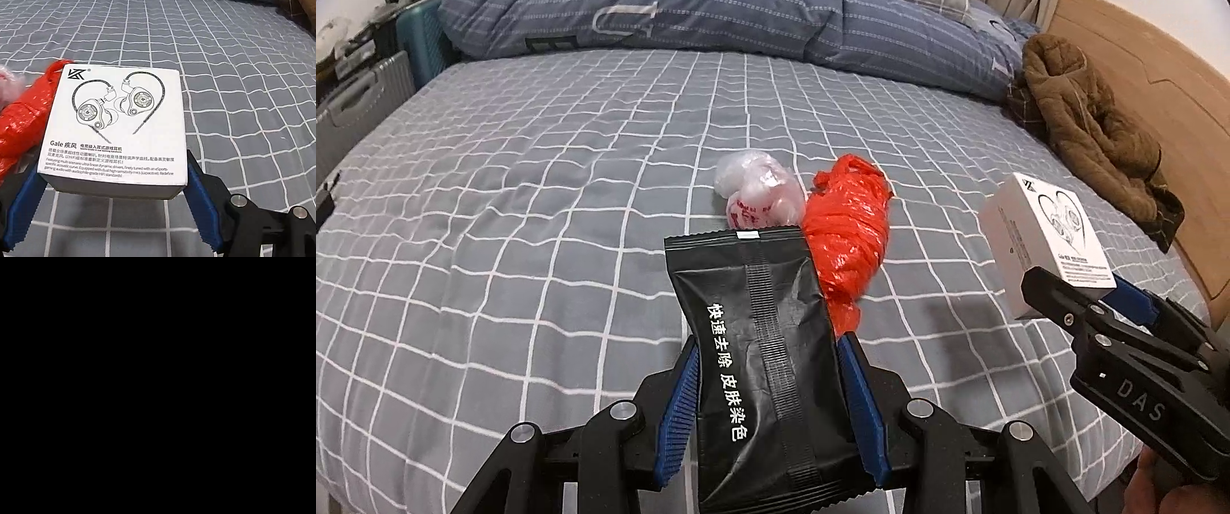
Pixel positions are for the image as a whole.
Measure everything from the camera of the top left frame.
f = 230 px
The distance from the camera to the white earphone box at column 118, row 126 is 111 millimeters.
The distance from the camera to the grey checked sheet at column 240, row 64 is 392 millimeters.
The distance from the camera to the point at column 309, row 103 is 334 millimeters.
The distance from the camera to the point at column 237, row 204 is 80 millimeters.
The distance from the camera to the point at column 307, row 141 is 282 millimeters.
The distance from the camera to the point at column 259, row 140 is 277 millimeters.
